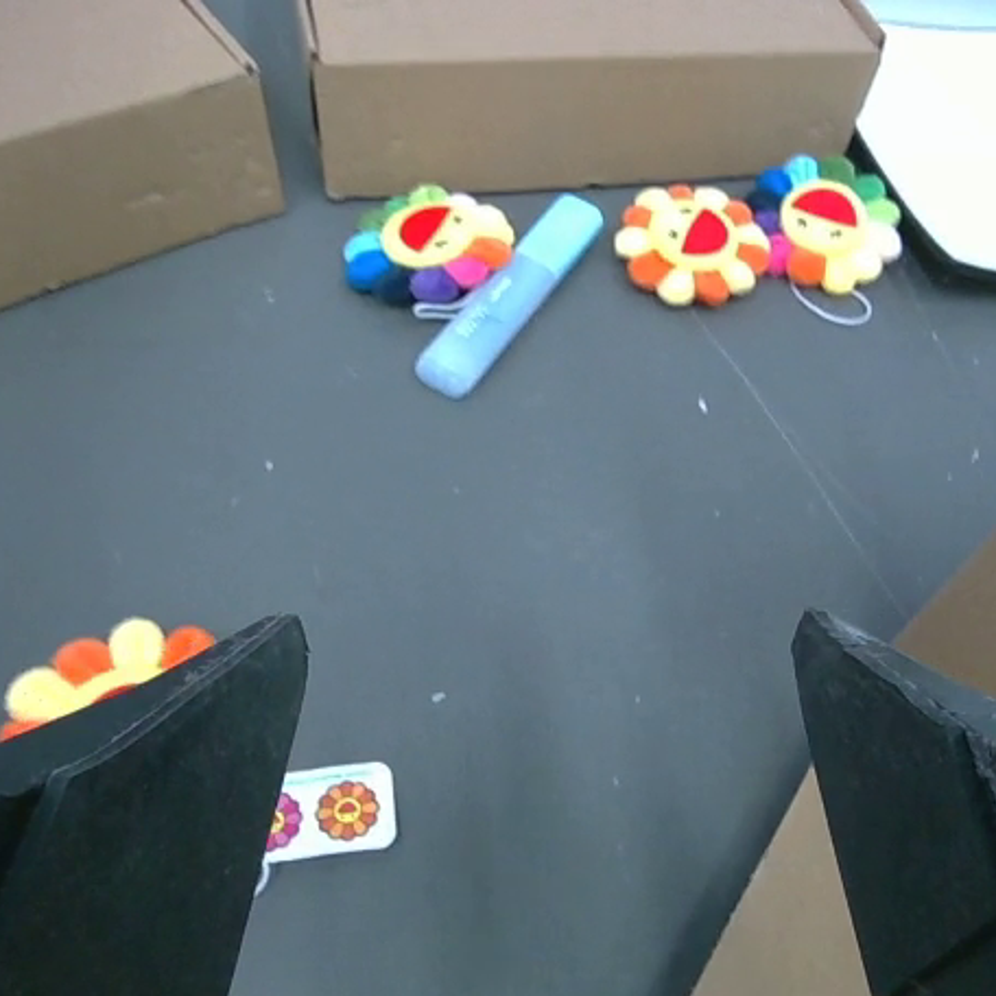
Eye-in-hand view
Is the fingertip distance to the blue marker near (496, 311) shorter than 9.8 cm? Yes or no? No
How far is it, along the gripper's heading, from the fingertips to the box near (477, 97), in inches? 11.4 in or so.
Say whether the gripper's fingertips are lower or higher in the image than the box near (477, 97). In the image, the gripper's fingertips appear lower than the box near (477, 97).
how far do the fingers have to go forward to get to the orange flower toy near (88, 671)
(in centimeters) About 3.9 cm, forward only.
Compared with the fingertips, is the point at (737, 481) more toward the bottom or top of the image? The point at (737, 481) is closer to the top edge than the fingertips.
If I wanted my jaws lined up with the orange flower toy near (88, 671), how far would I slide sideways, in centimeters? 12.8 cm left.
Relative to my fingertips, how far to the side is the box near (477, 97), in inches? It's 1.2 in left.
